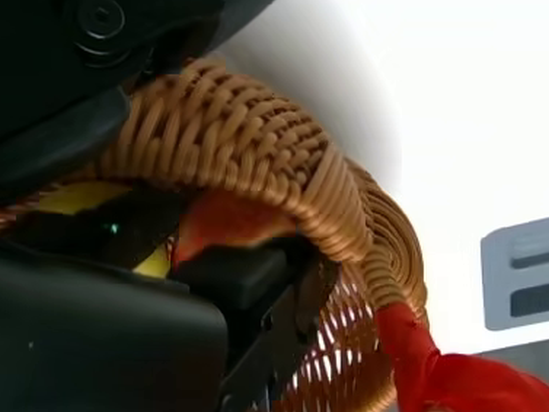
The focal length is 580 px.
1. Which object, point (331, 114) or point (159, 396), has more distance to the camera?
point (331, 114)
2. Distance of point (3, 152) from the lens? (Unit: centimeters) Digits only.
6.9
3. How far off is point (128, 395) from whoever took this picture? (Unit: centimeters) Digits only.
7.4
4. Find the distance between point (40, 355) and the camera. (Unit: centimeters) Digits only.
6.4
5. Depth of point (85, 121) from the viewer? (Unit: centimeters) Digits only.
7.5
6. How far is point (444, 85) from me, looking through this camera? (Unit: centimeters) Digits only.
24.1
